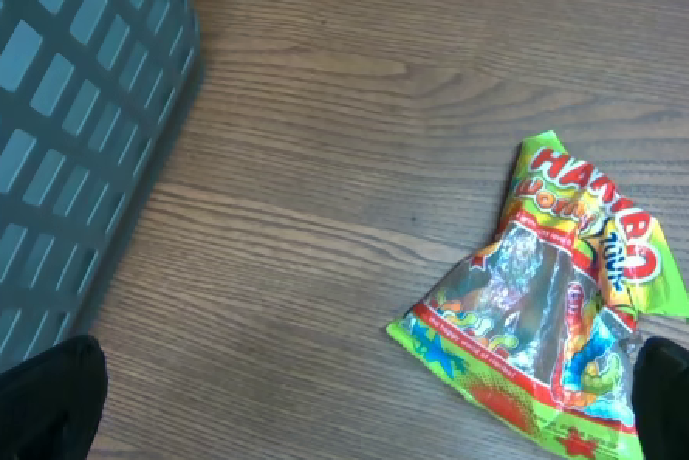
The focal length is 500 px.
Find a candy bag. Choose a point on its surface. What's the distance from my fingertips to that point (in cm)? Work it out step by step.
Where the fingertips would meet: pixel (357, 366), depth ~ 9.5 cm
Candy bag: pixel (521, 327), depth ~ 26.5 cm
Ahead = object depth - fingertip depth = 26.5 - 9.5 = 17.0 cm
Right of the fingertips ~ 8.5 cm
Down from the fingertips ~ 4.0 cm
Straight-line distance = sqrt(ahead**2 + right**2 + down**2) = sqrt(17.0**2 + 8.5**2 + 4.0**2) = 19.4 cm
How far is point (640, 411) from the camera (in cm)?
7.9
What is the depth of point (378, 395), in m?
0.296
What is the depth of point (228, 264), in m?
0.330
